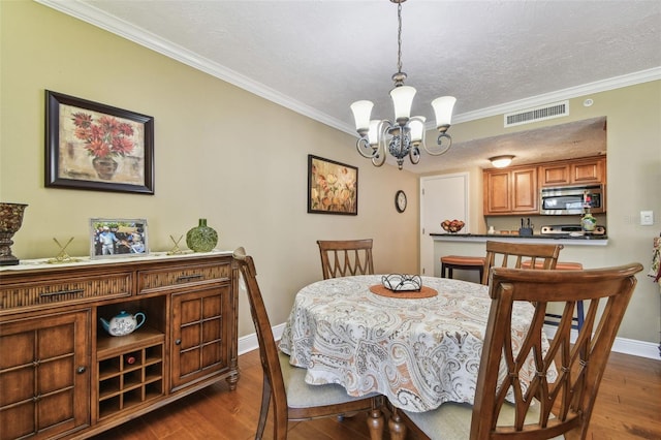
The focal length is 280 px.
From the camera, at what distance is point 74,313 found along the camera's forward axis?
4.41ft

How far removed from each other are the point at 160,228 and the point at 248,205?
75 centimetres

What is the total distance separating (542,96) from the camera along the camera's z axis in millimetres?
2850

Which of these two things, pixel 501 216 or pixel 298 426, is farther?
pixel 501 216

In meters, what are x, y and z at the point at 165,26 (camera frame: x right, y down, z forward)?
(-1.10, -1.30, 1.89)

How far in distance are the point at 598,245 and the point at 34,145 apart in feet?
14.3

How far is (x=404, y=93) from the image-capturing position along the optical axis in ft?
5.24

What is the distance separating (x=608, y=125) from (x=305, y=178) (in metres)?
2.95

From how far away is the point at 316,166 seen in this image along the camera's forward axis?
3244 mm

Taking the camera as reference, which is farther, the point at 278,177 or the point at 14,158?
the point at 278,177

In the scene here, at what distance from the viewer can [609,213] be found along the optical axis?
2.64 metres

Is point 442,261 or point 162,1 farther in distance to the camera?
point 442,261

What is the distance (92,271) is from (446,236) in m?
3.39

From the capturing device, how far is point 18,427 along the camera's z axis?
1.20 meters

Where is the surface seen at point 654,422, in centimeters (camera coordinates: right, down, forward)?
(184, 115, 160)

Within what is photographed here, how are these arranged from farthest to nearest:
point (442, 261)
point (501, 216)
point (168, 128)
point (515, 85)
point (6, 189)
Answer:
1. point (501, 216)
2. point (442, 261)
3. point (515, 85)
4. point (168, 128)
5. point (6, 189)

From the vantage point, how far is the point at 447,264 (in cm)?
329

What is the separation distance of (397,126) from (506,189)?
4.08 m

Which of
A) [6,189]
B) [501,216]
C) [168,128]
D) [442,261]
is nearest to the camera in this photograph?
[6,189]

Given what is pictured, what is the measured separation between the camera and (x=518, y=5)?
5.54 ft

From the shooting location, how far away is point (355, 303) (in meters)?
1.37

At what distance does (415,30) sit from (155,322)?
8.29 ft

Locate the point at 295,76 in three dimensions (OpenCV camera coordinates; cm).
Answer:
(-31, -126, 250)
